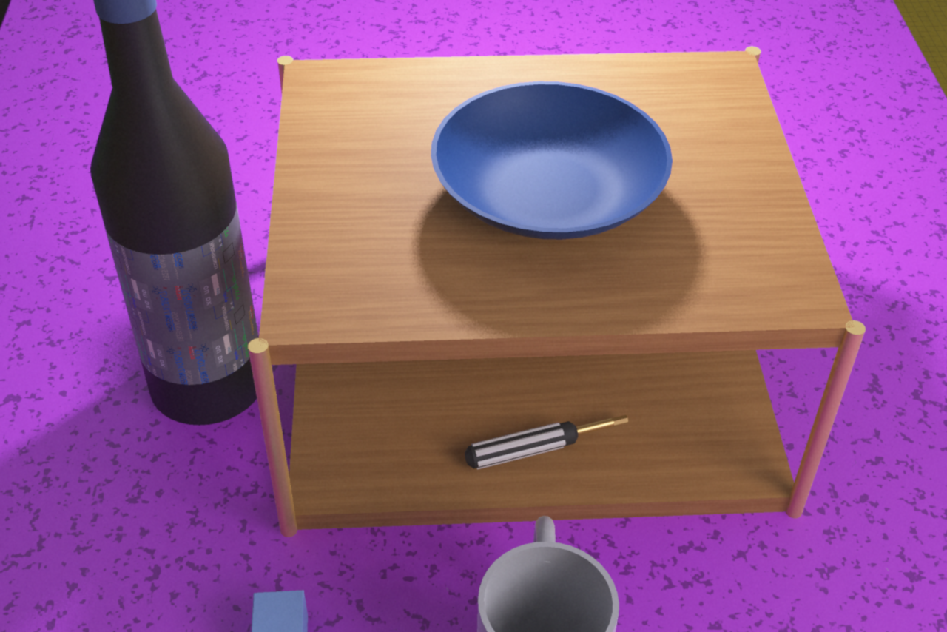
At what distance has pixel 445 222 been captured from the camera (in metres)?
0.69

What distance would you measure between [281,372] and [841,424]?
370 millimetres

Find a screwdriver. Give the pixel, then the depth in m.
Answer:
(531,442), 0.754 m

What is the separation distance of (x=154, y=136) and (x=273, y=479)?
20.1 cm

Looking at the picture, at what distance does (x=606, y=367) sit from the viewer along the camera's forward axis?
816 mm

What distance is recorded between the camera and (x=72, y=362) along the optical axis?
83.3 centimetres

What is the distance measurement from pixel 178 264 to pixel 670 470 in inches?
12.53

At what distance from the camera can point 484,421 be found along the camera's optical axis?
783 millimetres

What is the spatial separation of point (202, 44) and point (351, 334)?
0.56 meters

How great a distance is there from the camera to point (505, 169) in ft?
2.36

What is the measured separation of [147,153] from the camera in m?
0.65

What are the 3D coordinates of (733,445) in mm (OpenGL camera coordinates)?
(162, -81, -771)

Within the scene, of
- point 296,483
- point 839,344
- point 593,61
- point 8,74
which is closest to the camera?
point 839,344

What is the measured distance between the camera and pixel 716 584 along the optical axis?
719 mm

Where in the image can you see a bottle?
(172,227)

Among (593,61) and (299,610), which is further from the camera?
(593,61)

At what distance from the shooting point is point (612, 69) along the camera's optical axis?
0.80 m

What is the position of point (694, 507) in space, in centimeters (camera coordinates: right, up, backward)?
(13.3, -11.6, -74.6)

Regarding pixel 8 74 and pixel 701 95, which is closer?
pixel 701 95
